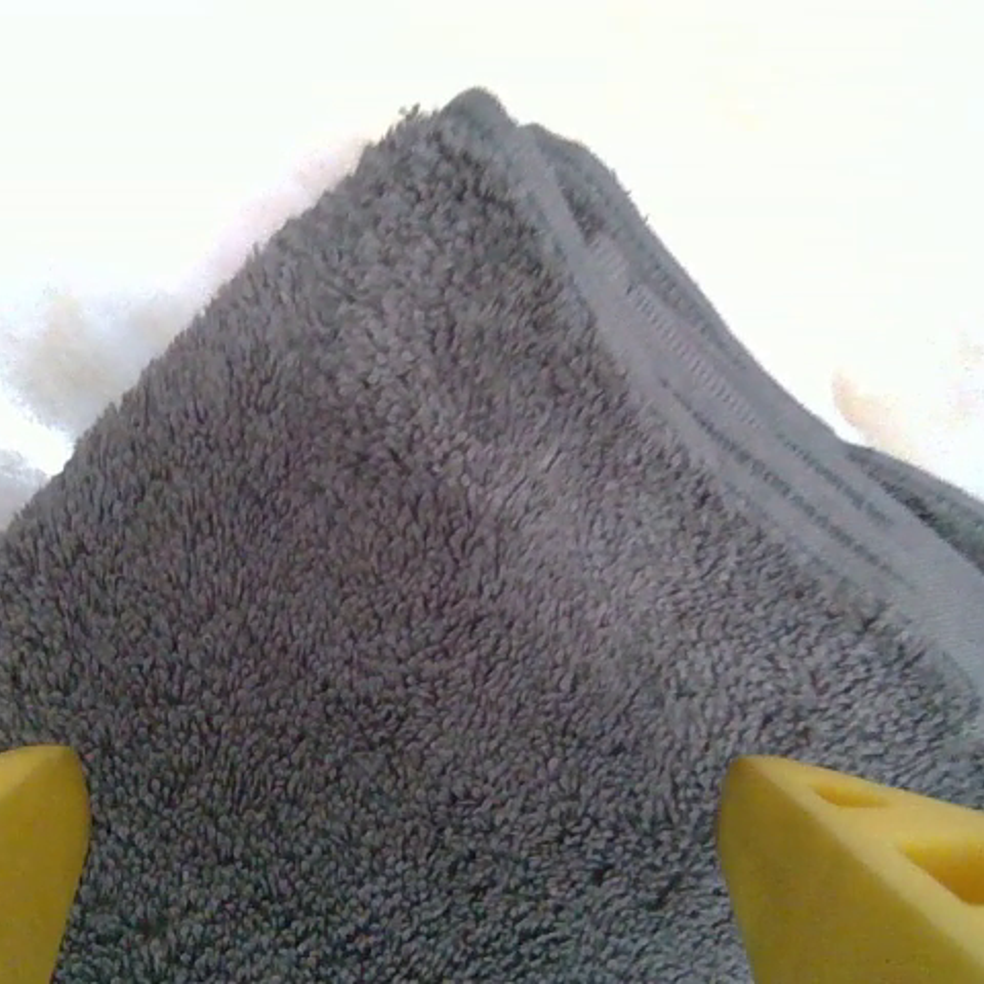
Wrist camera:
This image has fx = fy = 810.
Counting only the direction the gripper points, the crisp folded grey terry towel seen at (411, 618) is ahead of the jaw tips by 5.2 cm.
